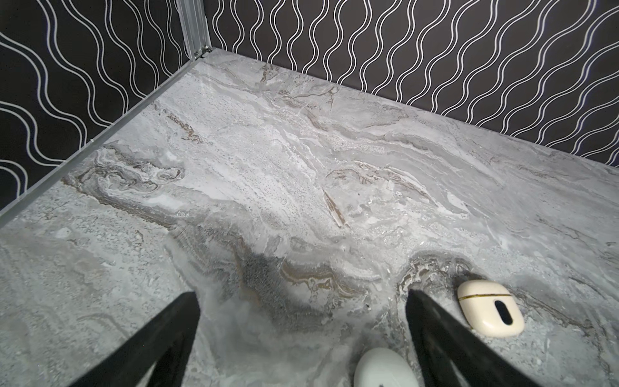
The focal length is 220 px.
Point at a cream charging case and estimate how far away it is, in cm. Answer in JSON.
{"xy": [493, 315], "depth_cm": 19.9}
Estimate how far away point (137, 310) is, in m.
0.173
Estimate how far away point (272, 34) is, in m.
0.455
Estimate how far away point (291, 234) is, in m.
0.235
